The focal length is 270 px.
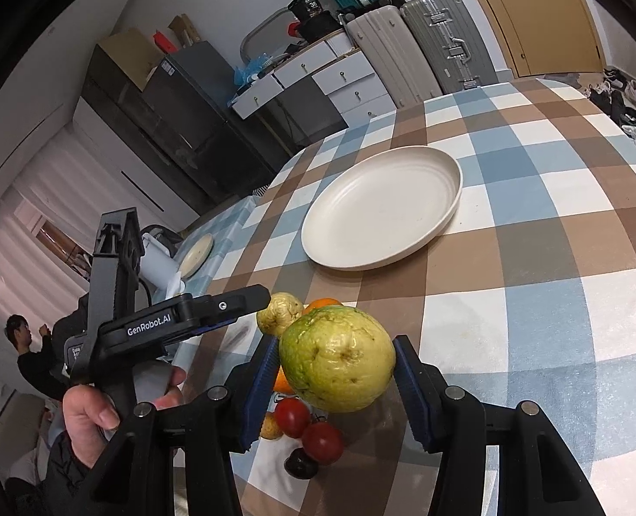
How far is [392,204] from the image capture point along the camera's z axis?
0.973ft

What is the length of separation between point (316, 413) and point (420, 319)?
4.43 inches

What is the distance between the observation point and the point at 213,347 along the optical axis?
1.114 feet

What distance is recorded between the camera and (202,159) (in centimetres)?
212.5

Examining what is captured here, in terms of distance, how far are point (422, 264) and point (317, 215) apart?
16.7 cm

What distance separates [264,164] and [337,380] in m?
2.099

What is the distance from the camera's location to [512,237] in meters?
0.179

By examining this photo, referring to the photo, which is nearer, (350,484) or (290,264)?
(350,484)

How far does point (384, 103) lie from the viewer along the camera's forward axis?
1.382m

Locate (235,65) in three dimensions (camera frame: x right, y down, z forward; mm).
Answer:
(-726, -1649, 1740)

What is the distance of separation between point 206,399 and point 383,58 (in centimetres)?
162.0

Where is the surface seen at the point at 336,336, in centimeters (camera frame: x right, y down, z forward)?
(0.7, 3.0, 9.7)

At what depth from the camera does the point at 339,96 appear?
142.8 cm

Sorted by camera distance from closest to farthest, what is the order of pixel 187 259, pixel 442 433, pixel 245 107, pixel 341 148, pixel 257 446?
pixel 442 433, pixel 257 446, pixel 341 148, pixel 187 259, pixel 245 107

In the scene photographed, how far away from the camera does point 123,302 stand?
15.0 cm

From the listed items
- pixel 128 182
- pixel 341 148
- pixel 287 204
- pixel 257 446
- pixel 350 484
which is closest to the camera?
pixel 350 484

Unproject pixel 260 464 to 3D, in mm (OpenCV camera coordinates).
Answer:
(-56, 183, 181)

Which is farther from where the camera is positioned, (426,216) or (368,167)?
(368,167)

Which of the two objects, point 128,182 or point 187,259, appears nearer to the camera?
point 187,259

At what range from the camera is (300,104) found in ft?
6.403

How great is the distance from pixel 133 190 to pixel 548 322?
3.682 meters

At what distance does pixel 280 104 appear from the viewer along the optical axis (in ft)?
6.513

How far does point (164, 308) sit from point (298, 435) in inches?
5.24
